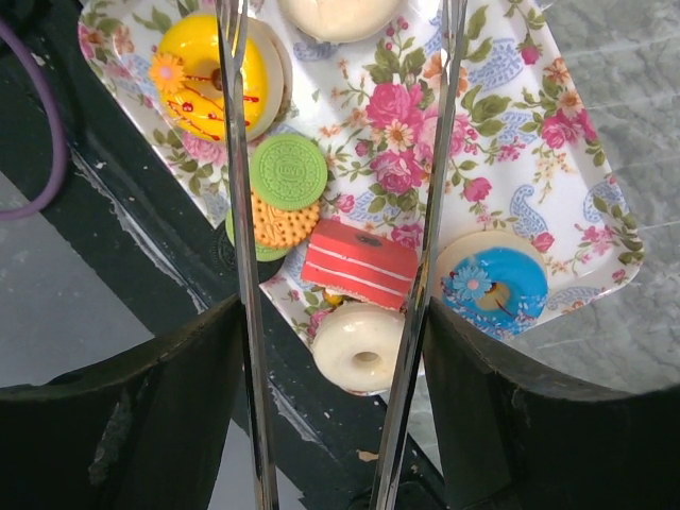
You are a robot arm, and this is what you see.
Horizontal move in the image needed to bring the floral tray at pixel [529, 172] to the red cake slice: left.
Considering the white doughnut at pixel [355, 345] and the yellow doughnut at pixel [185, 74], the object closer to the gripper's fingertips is the white doughnut.
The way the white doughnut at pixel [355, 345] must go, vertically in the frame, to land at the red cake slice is up.
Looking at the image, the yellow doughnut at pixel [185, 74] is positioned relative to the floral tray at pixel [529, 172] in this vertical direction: up.
